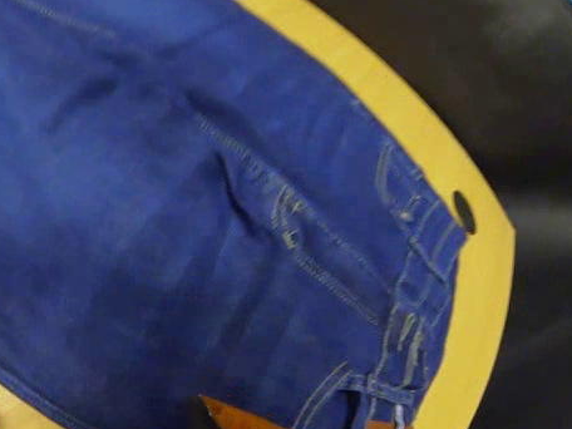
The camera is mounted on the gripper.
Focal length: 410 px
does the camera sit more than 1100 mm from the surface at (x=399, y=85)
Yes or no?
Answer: no
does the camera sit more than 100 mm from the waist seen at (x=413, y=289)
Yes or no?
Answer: yes
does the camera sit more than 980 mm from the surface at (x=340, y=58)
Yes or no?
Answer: no
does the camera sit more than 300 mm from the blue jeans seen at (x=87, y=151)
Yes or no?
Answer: no
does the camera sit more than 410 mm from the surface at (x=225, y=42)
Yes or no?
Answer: no
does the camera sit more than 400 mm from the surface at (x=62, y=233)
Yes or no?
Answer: no
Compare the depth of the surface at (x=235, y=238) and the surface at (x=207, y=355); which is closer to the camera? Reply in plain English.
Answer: the surface at (x=207, y=355)
